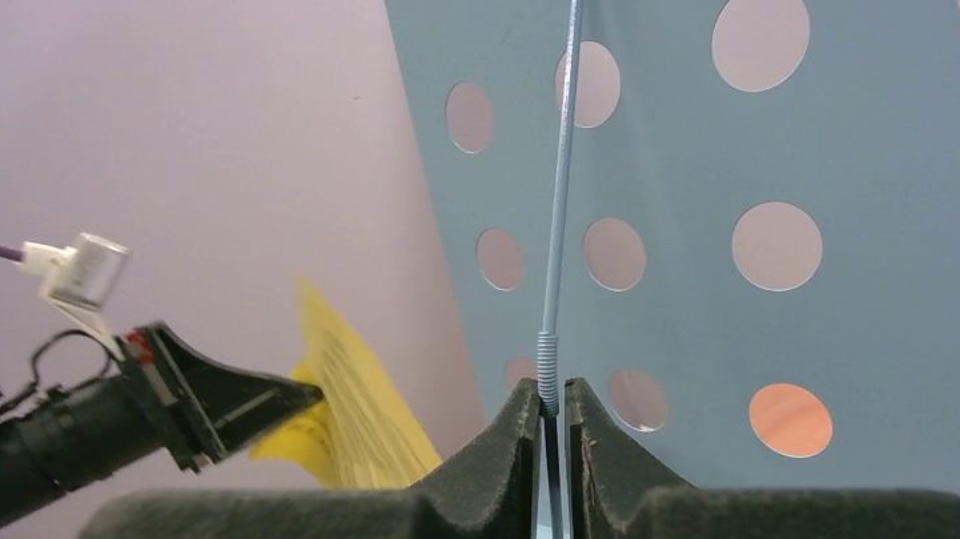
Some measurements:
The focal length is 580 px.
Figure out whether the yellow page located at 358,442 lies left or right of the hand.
left
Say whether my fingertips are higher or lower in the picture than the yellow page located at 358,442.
higher
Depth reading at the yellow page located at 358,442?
17.0 inches
